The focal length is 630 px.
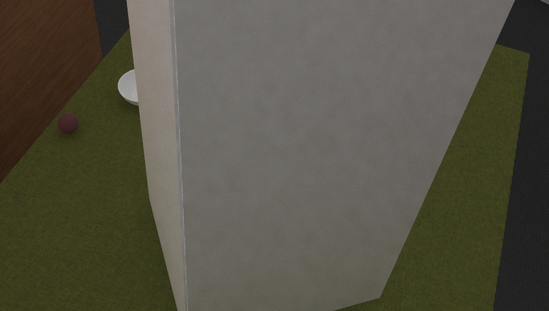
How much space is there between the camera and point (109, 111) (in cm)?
128.4

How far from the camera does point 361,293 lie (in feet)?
3.37

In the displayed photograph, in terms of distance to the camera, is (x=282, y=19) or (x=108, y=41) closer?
(x=282, y=19)

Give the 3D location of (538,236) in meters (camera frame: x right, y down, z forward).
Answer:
(0.945, 0.290, 2.268)

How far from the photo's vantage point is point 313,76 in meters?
0.59

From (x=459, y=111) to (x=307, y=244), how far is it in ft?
0.87

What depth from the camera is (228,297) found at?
884 mm

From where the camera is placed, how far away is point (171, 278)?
40.21 inches

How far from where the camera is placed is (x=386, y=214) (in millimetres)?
849

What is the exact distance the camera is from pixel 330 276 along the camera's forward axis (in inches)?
37.01

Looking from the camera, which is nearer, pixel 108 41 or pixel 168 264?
pixel 168 264

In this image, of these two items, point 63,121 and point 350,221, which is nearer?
point 350,221

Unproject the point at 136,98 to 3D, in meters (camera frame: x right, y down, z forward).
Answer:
(-0.285, -0.117, 1.307)

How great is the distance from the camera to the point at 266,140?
2.113 feet

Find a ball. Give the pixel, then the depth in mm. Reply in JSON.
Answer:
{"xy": [68, 123], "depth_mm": 1210}

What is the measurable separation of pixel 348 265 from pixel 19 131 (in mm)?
1180

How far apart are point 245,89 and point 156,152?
286 millimetres

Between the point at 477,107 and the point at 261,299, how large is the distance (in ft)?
2.37
